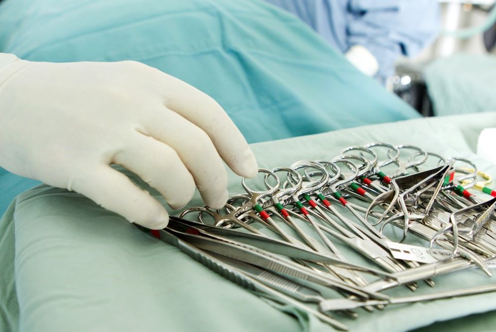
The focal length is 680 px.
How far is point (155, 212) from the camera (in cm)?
43.7
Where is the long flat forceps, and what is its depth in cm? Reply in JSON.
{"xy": [242, 277], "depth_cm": 41.0}
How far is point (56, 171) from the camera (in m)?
0.443
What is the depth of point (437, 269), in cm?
42.3
